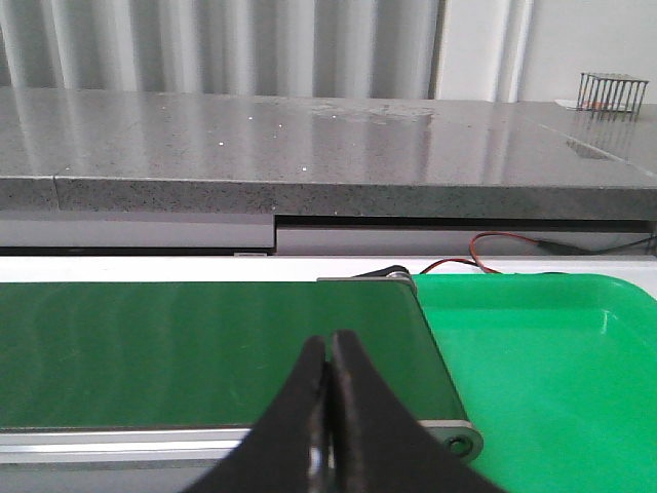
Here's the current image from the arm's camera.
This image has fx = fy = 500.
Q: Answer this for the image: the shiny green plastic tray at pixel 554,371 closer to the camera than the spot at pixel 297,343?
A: nope
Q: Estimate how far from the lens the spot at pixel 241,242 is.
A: 58.0 cm
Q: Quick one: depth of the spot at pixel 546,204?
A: 56.5 cm
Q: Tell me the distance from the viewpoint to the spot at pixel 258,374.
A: 29.7 cm
